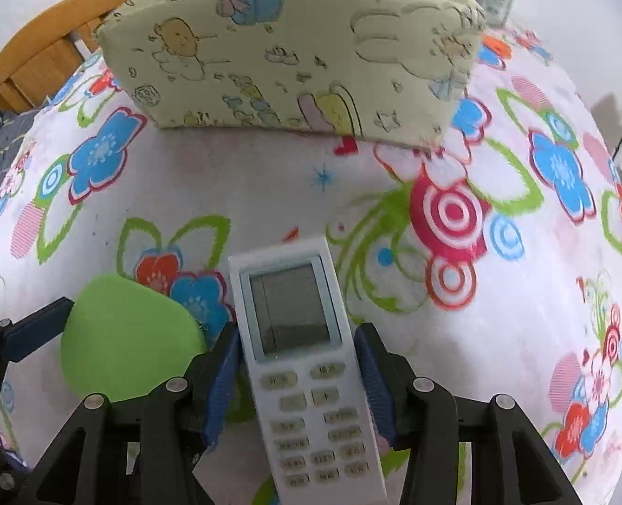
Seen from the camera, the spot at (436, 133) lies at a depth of 0.139m.
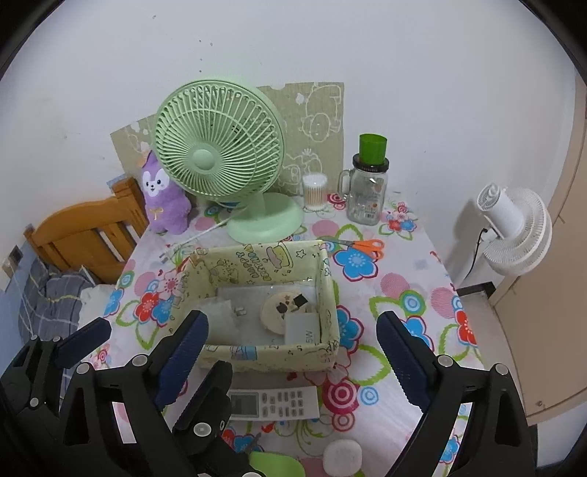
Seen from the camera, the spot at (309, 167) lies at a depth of 0.532m.
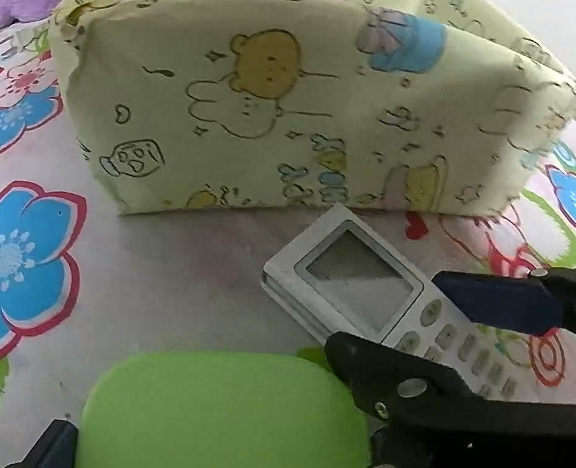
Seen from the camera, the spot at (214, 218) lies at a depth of 0.165m.
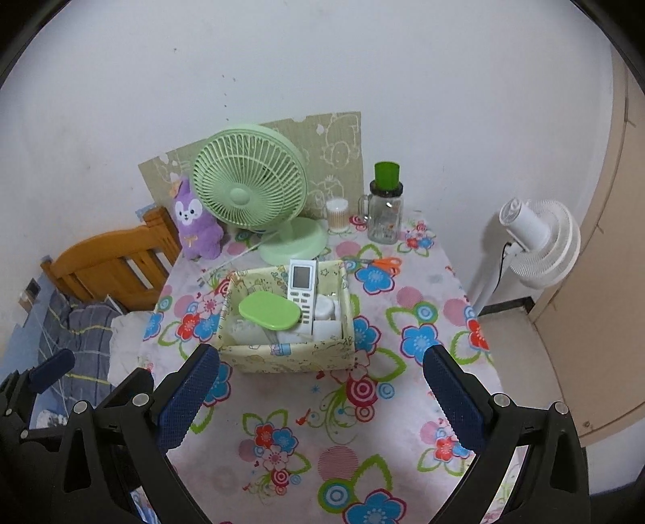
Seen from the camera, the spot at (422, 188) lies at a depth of 0.625m.
